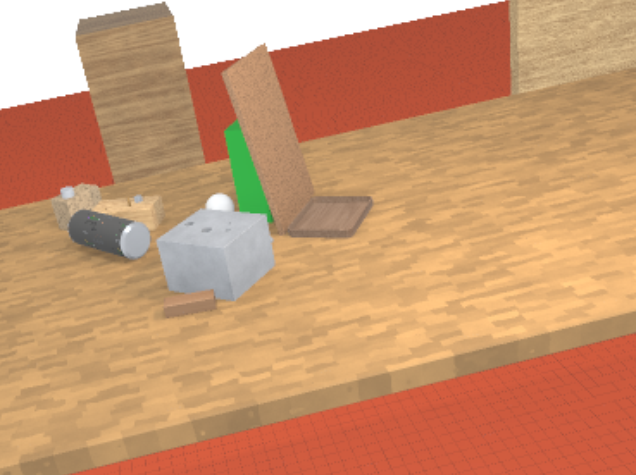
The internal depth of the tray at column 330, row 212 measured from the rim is 1.0 centimeters.
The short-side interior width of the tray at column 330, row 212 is 8.9 centimeters.
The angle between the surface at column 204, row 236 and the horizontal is 0°.
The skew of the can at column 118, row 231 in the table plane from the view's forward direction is 48°.
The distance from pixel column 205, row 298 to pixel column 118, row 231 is 22.0 centimeters.
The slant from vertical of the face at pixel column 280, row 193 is 9°.
